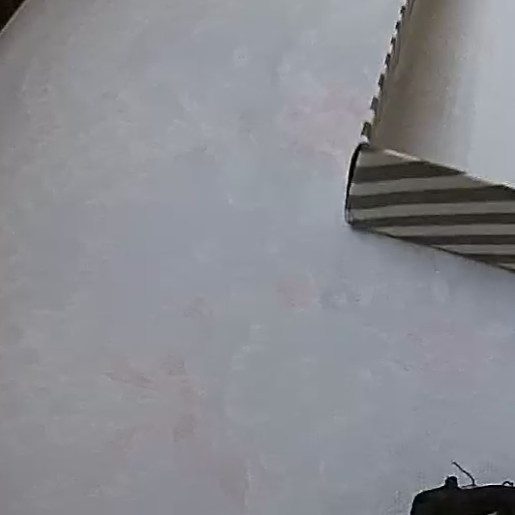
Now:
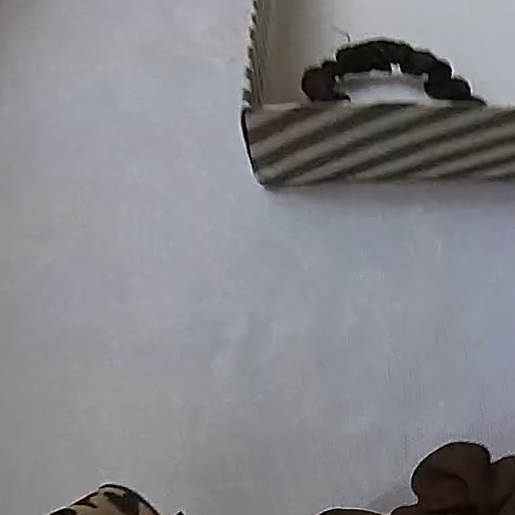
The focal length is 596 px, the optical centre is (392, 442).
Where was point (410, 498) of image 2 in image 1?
out of view
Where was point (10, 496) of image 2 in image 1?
out of view
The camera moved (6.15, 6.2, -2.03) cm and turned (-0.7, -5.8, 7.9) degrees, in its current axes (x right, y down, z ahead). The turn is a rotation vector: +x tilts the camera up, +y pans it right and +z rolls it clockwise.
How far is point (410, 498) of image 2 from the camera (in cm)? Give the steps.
Match in image 1: out of view, so can't triangulate
Depth ≈ 15.8 cm
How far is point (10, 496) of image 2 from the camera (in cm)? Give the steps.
Match in image 1: out of view, so can't triangulate
Depth ≈ 15.2 cm
